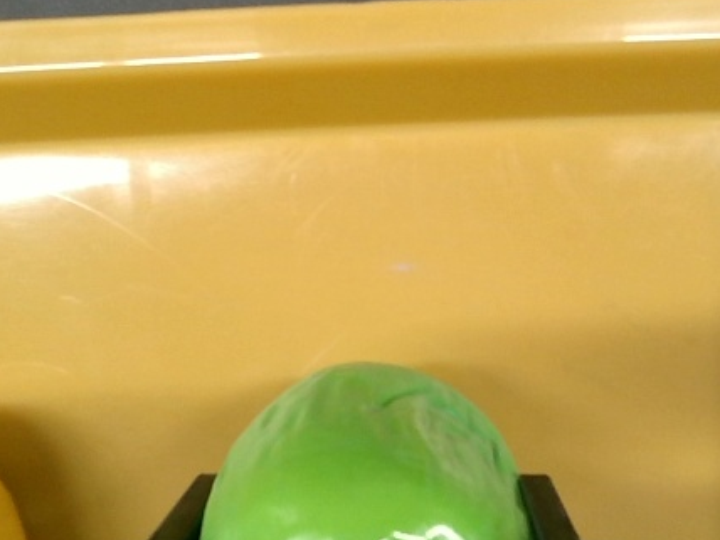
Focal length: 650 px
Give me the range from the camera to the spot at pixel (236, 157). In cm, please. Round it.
19 centimetres
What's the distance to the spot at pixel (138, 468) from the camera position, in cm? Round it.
19 centimetres
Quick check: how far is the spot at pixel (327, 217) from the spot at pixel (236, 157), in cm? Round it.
3 centimetres
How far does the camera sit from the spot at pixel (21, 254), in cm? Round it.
19 centimetres
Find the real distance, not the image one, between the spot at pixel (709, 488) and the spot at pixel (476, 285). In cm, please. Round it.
9 centimetres
